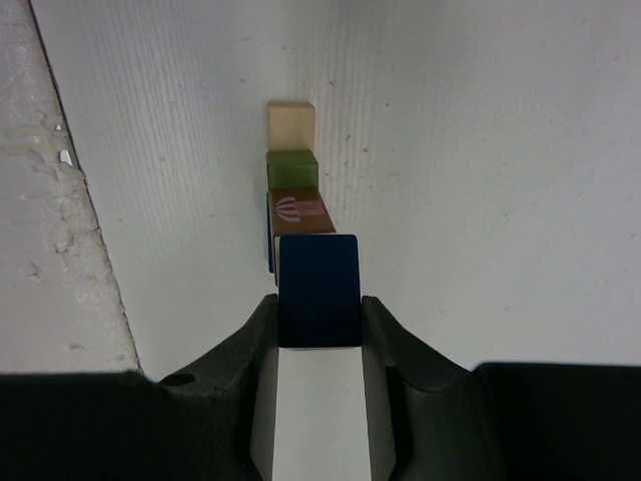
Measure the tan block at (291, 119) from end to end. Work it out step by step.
Real size ≈ 2.8 cm
Opposite edges: (291, 102), (291, 149)
Size in pixels = 149 − 102 = 47 px
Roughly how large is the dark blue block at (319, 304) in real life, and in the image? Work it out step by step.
Real size ≈ 3.8 cm
Opposite edges: (319, 234), (319, 347)
Size in pixels = 347 − 234 = 113 px
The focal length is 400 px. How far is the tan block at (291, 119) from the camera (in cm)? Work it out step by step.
Distance from the camera = focal length × real size ÷ size in pixels = 400 × 2.8 ÷ 47 = 23.8 cm
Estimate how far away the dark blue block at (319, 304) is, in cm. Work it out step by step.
Distance from the camera = focal length × real size ÷ size in pixels = 400 × 3.8 ÷ 113 = 13.5 cm
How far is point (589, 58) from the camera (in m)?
0.271
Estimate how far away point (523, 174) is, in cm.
30.3
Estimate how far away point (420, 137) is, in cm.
27.5
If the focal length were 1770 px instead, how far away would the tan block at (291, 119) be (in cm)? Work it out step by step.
Distance from the camera = focal length × real size ÷ size in pixels = 1770 × 2.8 ÷ 47 = 105.4 cm
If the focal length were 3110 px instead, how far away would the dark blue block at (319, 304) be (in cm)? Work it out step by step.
Distance from the camera = focal length × real size ÷ size in pixels = 3110 × 3.8 ÷ 113 = 104.6 cm
